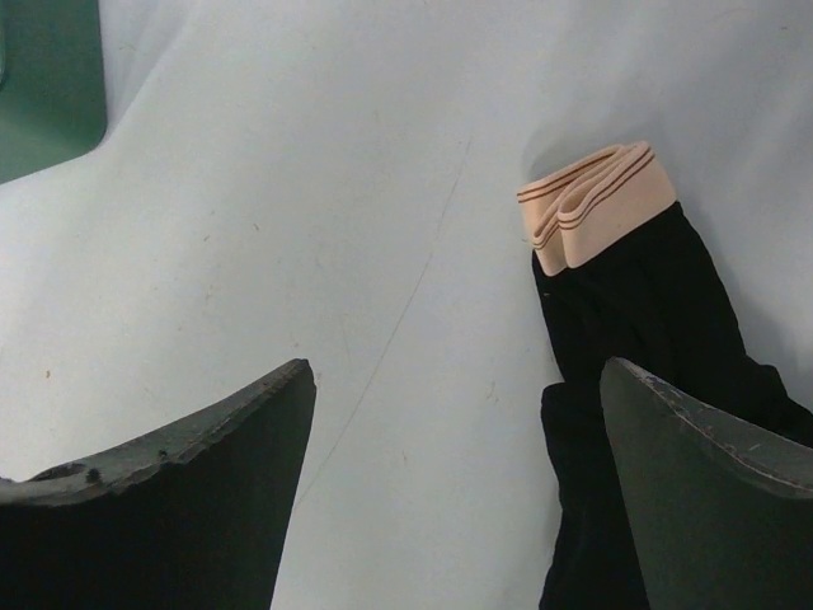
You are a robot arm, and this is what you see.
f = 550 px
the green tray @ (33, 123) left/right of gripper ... left
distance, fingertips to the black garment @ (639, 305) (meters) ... 0.15
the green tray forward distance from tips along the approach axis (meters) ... 0.23
